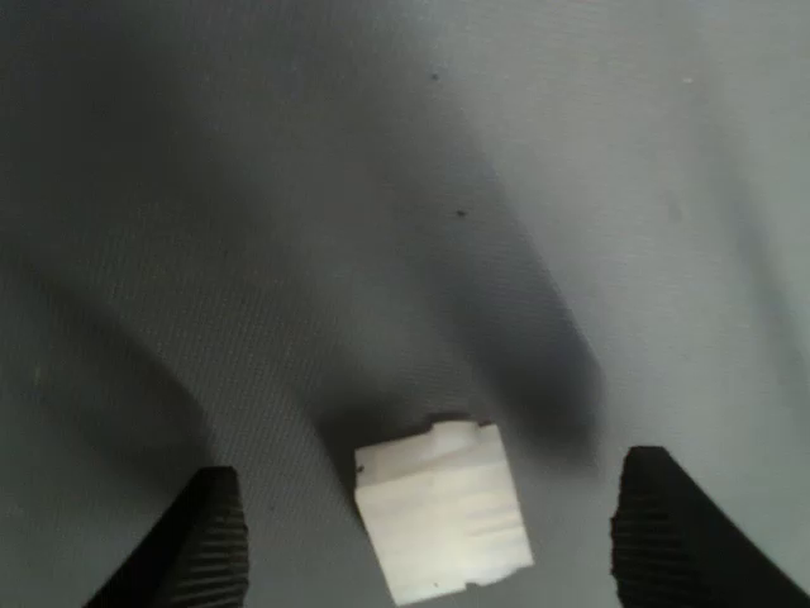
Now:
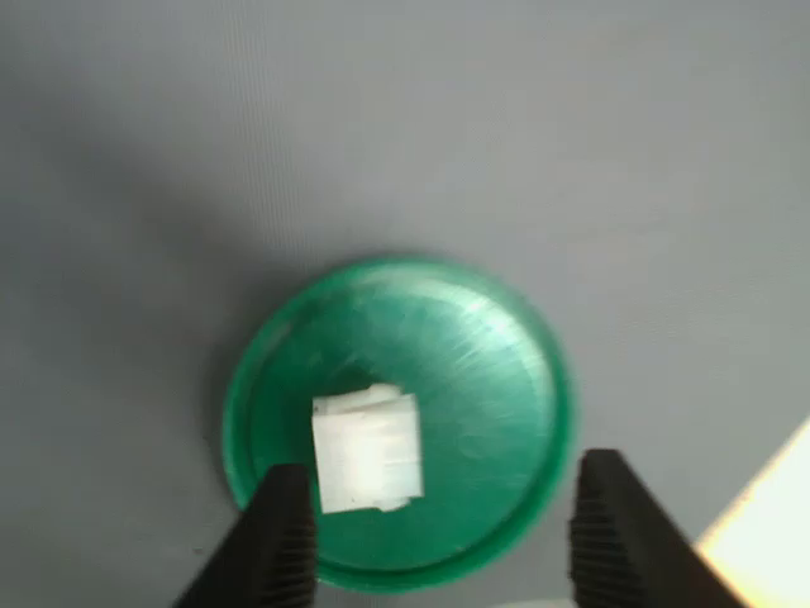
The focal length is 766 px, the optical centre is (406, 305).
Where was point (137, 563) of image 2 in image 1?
out of view
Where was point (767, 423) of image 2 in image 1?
out of view
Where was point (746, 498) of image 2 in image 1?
out of view
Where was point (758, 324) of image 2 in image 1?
out of view
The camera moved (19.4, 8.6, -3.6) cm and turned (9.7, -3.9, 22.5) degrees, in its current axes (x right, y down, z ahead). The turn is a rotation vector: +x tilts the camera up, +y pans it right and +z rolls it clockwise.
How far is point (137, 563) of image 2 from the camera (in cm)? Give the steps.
Same point in image 1: out of view, so can't triangulate
Depth by eye ~ 18.9 cm
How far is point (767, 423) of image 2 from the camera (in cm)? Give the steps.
Same point in image 1: out of view, so can't triangulate
Depth by eye ~ 20.6 cm
